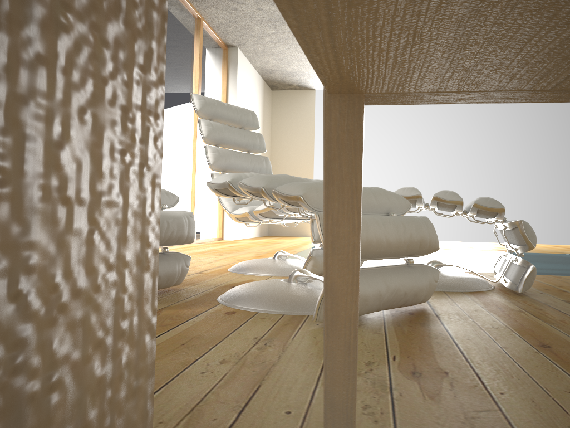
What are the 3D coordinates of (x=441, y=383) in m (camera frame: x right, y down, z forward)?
(0.27, 0.32, 0.86)

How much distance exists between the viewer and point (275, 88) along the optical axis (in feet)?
26.9

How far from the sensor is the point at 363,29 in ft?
0.92

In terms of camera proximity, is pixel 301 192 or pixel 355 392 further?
pixel 301 192

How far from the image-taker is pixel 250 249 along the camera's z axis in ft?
14.7

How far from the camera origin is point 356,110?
422 mm

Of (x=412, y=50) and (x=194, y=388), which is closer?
(x=412, y=50)

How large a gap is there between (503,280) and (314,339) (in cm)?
128

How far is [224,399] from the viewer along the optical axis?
76 centimetres

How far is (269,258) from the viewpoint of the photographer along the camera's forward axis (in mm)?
2647

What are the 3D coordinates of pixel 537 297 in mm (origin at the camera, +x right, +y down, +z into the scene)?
(986, 383, 1928)

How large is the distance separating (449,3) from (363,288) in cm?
114

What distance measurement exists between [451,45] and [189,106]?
196 inches

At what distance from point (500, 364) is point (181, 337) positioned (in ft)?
2.26

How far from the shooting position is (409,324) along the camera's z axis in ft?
4.46

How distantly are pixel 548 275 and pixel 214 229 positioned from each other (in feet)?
12.9

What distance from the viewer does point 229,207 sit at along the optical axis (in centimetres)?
255

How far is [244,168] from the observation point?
9.34 ft

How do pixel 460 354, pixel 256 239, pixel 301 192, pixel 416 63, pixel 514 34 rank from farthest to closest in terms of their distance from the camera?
pixel 256 239, pixel 301 192, pixel 460 354, pixel 416 63, pixel 514 34

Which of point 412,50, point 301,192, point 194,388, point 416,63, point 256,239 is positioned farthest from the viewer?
point 256,239

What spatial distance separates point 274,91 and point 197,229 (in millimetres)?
3736

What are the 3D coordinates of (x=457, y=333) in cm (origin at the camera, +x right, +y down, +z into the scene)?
(44, 34, 126)

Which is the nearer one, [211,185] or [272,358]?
[272,358]
